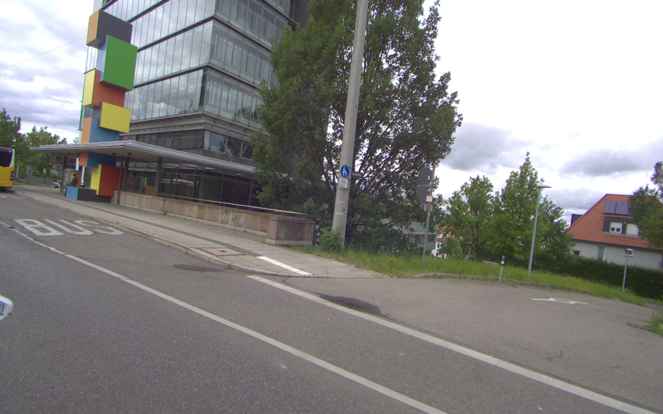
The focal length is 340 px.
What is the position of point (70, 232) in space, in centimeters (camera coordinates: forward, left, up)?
(1016, 784, -45)

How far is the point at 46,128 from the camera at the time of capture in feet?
169

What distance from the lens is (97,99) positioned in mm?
22801

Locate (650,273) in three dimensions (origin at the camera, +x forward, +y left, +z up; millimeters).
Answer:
(36742, -34169, -5924)

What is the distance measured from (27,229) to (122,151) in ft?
36.6

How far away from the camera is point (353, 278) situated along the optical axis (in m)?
8.21

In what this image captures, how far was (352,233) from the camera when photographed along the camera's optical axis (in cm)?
1578

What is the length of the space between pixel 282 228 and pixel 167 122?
21507mm

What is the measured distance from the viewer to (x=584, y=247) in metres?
42.9

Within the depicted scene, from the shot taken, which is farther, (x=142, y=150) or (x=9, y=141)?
(x=9, y=141)

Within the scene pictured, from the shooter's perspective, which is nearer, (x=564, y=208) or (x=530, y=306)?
(x=530, y=306)

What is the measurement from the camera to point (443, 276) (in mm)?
10416

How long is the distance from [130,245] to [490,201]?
26478mm

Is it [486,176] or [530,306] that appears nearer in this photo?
[530,306]

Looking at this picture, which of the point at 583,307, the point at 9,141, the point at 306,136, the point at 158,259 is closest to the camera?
the point at 158,259

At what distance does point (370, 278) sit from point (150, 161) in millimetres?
21691

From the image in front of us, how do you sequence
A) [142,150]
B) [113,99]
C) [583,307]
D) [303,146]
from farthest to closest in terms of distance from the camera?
1. [113,99]
2. [142,150]
3. [303,146]
4. [583,307]

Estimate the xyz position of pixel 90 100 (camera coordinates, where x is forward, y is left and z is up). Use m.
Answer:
(22.66, 16.10, 7.43)

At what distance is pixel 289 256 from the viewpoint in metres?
9.79

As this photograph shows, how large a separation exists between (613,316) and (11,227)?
55.6ft

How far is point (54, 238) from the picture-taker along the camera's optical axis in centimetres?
889

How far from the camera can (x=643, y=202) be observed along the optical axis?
95.7ft

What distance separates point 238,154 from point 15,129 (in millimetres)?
26965
